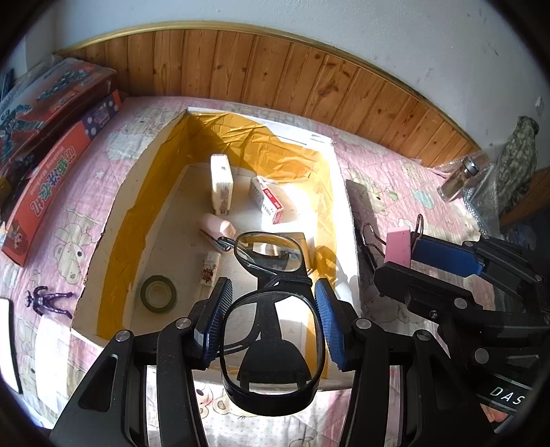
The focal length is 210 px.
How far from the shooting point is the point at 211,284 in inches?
9.65

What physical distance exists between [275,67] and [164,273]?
52.2 cm

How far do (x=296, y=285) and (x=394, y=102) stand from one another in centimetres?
62.9

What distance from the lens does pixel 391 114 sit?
50.2cm

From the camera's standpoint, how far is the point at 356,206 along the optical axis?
1.304 feet

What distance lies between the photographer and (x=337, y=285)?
0.639 ft

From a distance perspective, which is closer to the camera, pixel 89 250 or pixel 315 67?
pixel 89 250

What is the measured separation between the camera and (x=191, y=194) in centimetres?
31.5

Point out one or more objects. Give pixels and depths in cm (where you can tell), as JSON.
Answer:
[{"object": "white carton", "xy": [221, 184], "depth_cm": 25.2}, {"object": "pink stapler", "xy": [216, 227], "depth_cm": 25.3}, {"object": "tape roll", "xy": [158, 293], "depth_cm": 22.2}, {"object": "red-and-white pack", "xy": [270, 199], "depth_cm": 30.0}, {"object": "open cardboard box", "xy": [113, 220], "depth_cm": 15.6}, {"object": "glass bottle", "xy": [459, 182]}]

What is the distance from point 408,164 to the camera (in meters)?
0.59

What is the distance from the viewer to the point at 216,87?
1.561 ft

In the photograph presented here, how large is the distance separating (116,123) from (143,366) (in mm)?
550

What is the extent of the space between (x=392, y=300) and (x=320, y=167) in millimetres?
251

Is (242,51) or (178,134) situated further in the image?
(242,51)

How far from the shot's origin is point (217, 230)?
0.25 meters

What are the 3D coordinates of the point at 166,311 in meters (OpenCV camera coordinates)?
(-0.124, 0.098, 0.214)

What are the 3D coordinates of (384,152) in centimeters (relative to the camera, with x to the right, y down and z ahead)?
(35.7, -24.1, 57.3)

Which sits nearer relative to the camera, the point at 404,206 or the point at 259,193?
the point at 259,193
